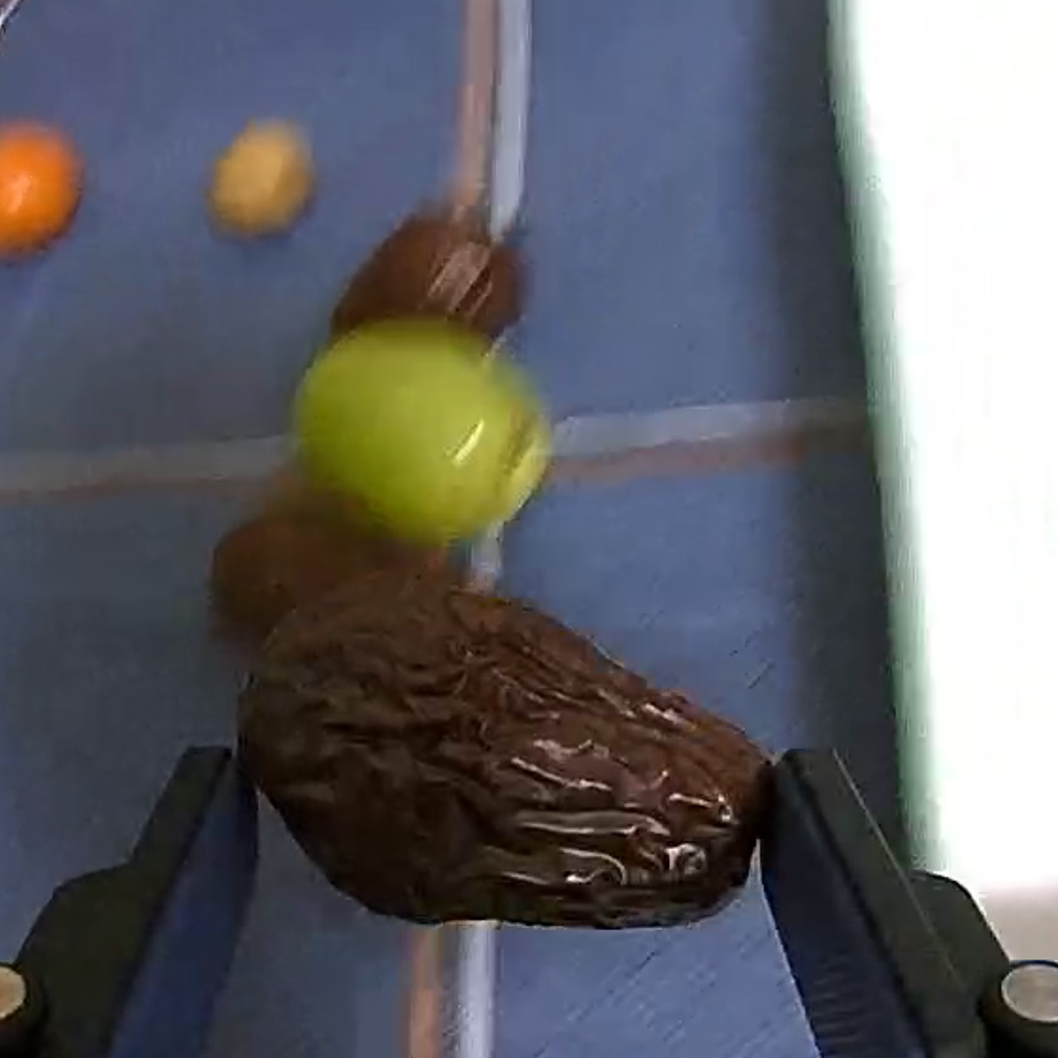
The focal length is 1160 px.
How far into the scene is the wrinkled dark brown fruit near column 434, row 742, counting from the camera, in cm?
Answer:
11.0 centimeters
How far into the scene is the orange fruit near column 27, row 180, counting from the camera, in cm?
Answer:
30.0 centimeters
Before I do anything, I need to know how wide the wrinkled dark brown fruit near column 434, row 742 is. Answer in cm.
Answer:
3.3 centimeters
